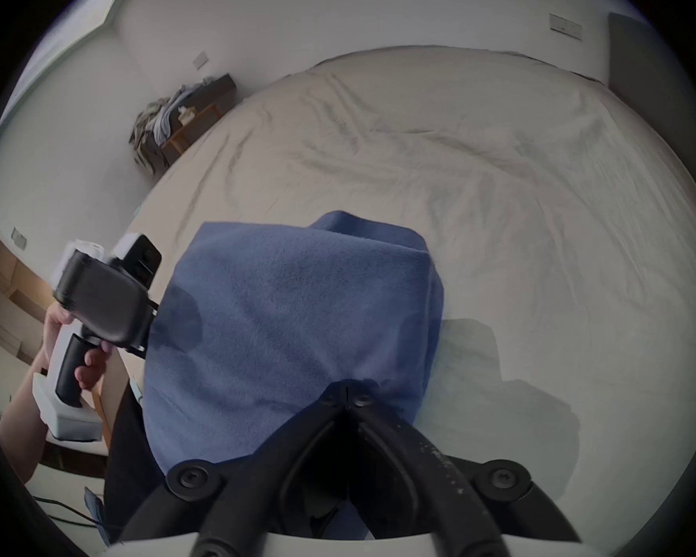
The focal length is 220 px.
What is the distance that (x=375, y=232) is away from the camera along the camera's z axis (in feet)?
0.48

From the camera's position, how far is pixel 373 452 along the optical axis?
6.3cm

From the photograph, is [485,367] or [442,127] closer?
[485,367]

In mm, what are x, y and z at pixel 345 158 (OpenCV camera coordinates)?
(-3, -134, 227)

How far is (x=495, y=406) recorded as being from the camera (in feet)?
0.30

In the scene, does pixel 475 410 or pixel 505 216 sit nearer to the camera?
pixel 475 410

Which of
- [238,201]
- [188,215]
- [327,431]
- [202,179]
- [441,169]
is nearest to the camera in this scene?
[327,431]

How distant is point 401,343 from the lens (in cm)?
9.9

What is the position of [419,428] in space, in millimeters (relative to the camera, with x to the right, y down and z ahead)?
(39, 82, 101)

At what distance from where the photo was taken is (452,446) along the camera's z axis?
8.9 centimetres

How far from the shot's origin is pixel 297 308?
117mm

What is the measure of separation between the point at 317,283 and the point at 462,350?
0.09 meters

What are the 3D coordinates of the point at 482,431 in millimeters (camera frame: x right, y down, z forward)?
(72, 81, 87)

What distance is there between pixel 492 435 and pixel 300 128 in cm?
45.1

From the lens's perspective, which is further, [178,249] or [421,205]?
[178,249]

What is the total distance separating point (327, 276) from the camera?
0.11 m

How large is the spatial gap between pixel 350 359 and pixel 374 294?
0.03 metres

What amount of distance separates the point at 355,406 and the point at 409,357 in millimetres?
34

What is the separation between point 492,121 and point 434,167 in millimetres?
145

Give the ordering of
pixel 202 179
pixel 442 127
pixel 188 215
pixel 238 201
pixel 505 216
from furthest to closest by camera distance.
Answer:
pixel 202 179, pixel 188 215, pixel 238 201, pixel 442 127, pixel 505 216

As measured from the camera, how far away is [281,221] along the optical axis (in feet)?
0.69

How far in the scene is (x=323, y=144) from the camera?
26.5cm

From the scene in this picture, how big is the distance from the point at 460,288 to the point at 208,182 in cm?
46.2
